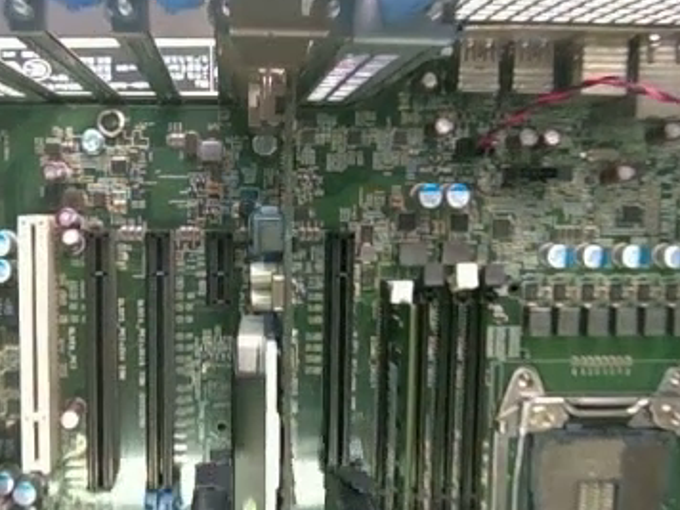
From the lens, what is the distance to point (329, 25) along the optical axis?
5.78 inches

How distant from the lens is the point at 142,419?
10.09 inches

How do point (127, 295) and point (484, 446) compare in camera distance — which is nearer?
point (127, 295)

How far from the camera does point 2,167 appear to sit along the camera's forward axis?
0.244 m

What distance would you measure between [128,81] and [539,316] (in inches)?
6.27

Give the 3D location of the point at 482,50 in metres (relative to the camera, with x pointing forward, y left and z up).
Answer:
(0.249, -0.045, 0.066)

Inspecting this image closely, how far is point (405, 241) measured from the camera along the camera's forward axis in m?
0.267

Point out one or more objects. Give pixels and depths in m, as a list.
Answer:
- motherboard (556, 186): 0.273 m

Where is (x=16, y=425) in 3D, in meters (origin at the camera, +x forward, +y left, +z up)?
(0.248, 0.112, -0.059)

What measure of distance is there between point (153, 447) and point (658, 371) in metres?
0.182

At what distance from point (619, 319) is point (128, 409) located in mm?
174

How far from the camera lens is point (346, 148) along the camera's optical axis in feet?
0.858

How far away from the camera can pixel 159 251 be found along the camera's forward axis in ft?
0.829

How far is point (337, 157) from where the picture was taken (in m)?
0.261

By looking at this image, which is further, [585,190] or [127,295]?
[585,190]

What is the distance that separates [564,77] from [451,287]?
0.078 m

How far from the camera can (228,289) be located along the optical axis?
25.7 cm

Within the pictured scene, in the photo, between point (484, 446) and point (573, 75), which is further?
point (484, 446)
